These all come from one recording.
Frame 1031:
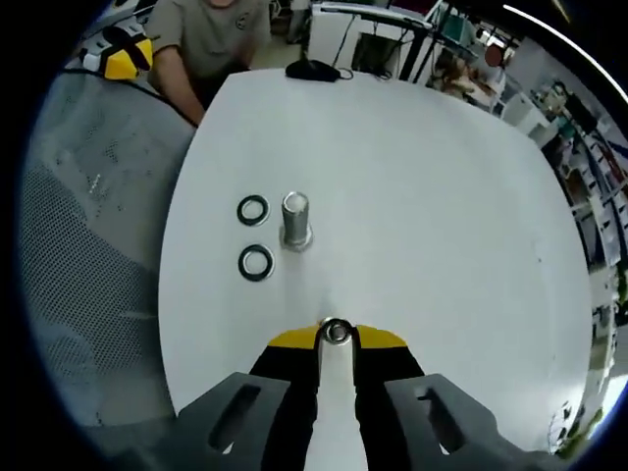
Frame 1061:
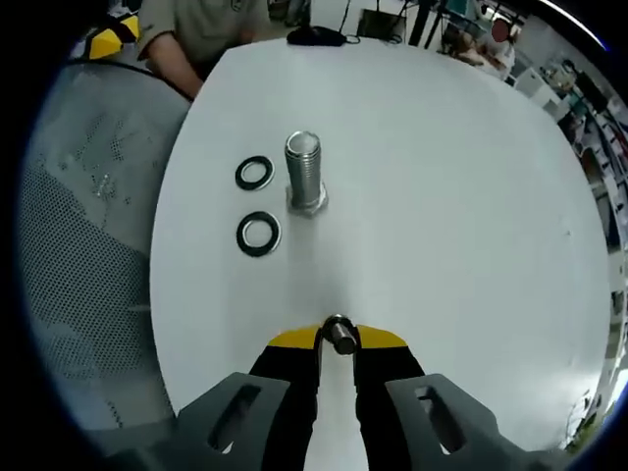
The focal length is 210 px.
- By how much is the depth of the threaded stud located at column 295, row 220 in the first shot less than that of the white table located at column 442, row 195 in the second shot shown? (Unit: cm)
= 2.6
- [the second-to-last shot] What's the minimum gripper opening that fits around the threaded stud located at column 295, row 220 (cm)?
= 2.0
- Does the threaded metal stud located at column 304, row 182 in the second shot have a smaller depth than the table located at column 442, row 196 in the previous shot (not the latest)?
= Yes.
